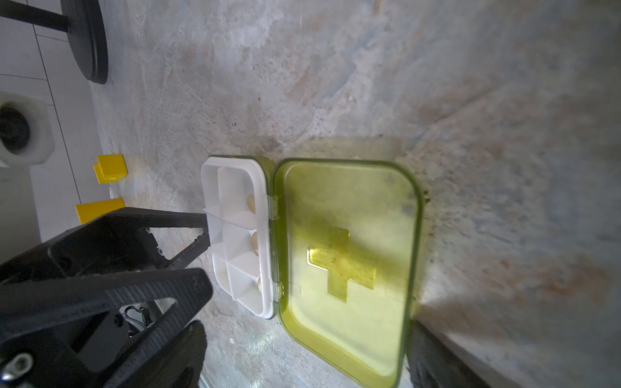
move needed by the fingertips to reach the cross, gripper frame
Approximately 1.6 centimetres right, 1.4 centimetres up and 2.9 centimetres forward.
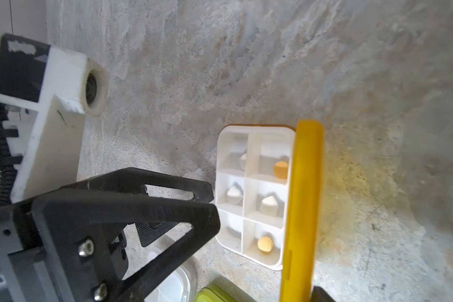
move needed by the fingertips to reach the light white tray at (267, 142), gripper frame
Approximately 3.3 centimetres right, 3.2 centimetres up and 9.5 centimetres forward.
